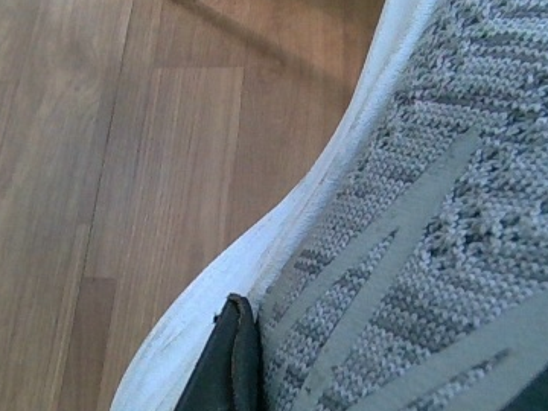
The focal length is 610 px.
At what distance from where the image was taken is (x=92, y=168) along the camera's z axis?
24.19 inches

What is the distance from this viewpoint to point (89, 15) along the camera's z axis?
2.291 feet

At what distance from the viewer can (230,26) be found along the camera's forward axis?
0.67 metres

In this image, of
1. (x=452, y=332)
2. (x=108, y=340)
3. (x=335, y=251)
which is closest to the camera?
(x=452, y=332)

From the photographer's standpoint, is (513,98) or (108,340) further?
(108,340)

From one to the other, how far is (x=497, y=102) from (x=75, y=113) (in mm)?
618

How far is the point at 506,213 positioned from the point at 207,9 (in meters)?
0.66

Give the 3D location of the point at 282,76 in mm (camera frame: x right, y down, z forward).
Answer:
(8, -134, 636)

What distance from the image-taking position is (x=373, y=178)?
0.09 m

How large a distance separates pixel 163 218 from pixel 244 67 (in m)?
0.19

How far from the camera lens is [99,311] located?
557mm

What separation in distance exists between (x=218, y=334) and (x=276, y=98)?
1.819 ft

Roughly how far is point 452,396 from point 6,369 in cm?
56.5

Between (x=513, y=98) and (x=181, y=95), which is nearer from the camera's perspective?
(x=513, y=98)

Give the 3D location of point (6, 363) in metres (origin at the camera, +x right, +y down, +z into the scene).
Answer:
(-0.249, 0.147, 0.546)

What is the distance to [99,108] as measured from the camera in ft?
2.11

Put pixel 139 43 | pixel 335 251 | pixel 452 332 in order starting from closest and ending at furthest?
pixel 452 332
pixel 335 251
pixel 139 43

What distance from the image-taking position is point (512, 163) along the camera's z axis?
2.98 inches

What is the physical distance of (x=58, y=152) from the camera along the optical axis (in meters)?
0.63

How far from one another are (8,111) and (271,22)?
31.2 cm

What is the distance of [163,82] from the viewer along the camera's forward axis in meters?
0.65

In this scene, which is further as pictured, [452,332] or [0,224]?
[0,224]

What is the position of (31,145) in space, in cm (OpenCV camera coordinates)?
(-26.4, -6.5, 63.4)
